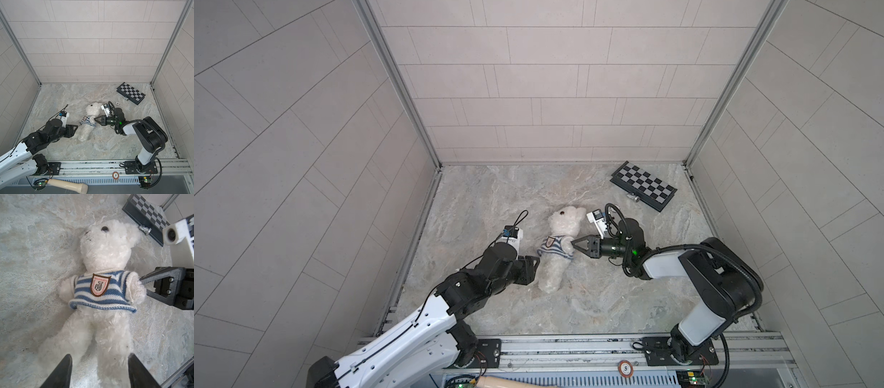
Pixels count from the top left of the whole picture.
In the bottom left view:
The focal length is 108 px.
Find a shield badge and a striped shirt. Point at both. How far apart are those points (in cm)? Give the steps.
Shield badge: at (99, 284), depth ≈ 19.0 cm
Striped shirt: at (117, 296), depth ≈ 18.0 cm
Offset across the image ≈ 3.6 cm
Depth offset = 19.0 - 18.0 = 1.0 cm
Total distance = √(offset across the image² + depth offset²) = √(3.6² + 1.0²) = 3.7 cm
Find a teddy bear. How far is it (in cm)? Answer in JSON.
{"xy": [106, 249], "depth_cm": 21.9}
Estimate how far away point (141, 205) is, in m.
0.475
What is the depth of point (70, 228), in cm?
32.6
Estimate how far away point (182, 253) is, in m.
0.204
